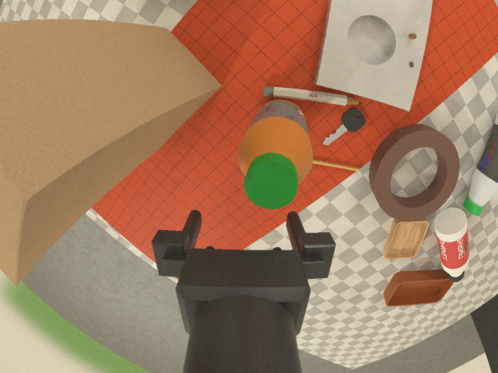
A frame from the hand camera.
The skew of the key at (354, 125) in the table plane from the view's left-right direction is 45 deg.
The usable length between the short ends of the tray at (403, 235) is 0.06 m.
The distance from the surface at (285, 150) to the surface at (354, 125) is 0.13 m.
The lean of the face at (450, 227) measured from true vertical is 0 deg.
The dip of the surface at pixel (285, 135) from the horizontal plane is 63 deg.
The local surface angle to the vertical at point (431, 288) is 90 deg.
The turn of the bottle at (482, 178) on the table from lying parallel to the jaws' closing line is 82 deg.
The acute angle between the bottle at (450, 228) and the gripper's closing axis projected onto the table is 52 deg.
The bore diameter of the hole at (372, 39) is 0.05 m.
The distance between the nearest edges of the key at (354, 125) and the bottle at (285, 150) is 0.02 m.
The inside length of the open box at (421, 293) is 0.12 m.
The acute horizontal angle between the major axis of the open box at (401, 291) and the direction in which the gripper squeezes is 2 deg.
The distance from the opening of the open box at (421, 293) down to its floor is 0.02 m.
